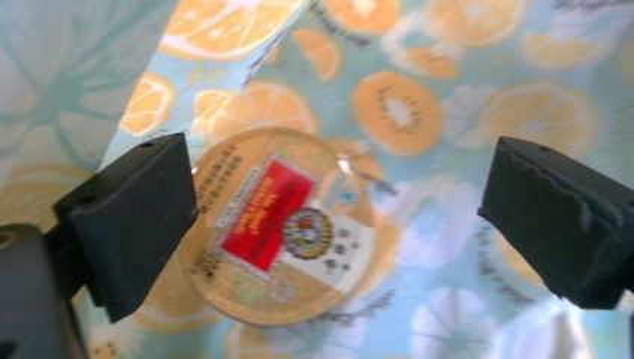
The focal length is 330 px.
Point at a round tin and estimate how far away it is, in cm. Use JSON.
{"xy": [280, 225], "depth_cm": 11.3}
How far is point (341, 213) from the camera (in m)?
0.12
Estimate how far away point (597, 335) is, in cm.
14.2
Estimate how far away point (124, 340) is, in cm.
11.1
